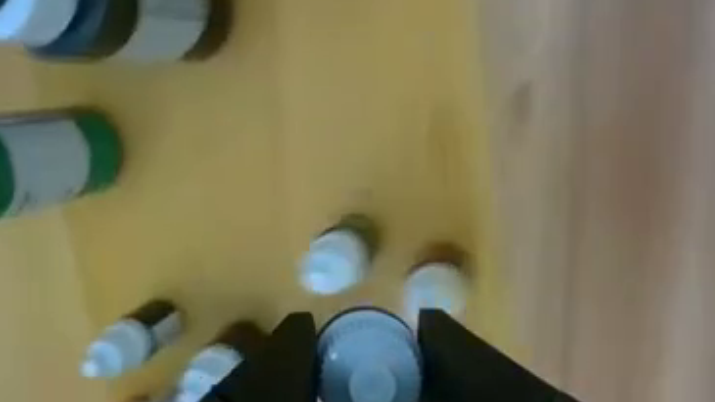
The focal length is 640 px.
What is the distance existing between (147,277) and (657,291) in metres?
0.185

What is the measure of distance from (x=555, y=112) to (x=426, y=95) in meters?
0.041

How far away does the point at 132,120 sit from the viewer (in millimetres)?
239

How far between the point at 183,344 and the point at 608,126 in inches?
6.93

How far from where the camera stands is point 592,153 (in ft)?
0.665

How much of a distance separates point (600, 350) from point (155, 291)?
0.167 m

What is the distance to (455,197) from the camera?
0.706 ft

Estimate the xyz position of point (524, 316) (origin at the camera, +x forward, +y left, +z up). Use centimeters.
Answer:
(21.7, -5.6, -3.9)

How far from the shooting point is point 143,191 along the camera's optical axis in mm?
244

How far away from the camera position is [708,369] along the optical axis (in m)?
0.207

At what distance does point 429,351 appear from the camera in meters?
0.093

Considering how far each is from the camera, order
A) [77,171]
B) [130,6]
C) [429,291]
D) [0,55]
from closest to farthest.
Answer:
[130,6], [429,291], [77,171], [0,55]

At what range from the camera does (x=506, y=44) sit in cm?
20.3

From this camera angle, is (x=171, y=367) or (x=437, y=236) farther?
(x=171, y=367)

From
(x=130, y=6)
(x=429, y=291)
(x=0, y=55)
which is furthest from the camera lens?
(x=0, y=55)

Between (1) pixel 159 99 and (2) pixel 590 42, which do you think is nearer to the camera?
(2) pixel 590 42

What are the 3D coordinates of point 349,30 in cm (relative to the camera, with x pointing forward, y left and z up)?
(21.3, 0.3, 5.6)

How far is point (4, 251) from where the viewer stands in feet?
0.875

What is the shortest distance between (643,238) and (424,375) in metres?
0.136

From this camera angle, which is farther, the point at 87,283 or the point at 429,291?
the point at 87,283

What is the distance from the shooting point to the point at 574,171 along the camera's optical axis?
205mm

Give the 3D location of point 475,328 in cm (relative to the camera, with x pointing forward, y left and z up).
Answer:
(22.2, -4.1, -4.5)

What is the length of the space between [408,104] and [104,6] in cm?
10.0
